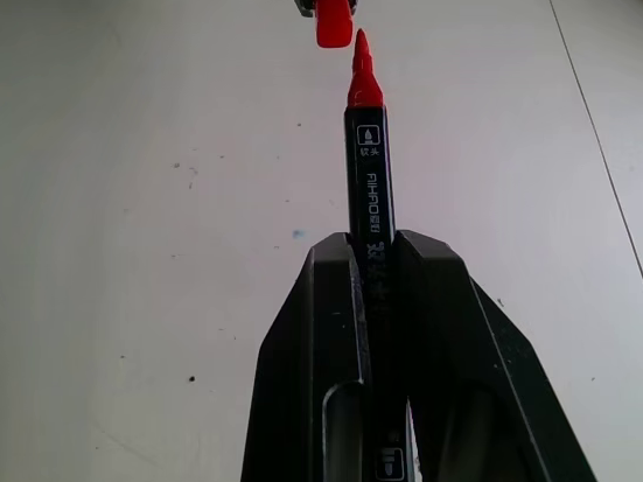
How far does the camera sit from the point at column 367, row 85? Answer: Around 9.8cm.
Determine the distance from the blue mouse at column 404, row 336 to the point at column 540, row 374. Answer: No blue mouse in view, so I can't say.
What distance is the cap at column 332, row 4 from the camera at? Answer: Around 13.2cm.
At which pixel can you see the marker, and how far away, in centimeters? Answer: column 368, row 180, 9.4cm
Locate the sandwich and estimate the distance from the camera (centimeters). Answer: I can't spot any sandwich.
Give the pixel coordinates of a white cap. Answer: This image doesn't seem to have a white cap in it.
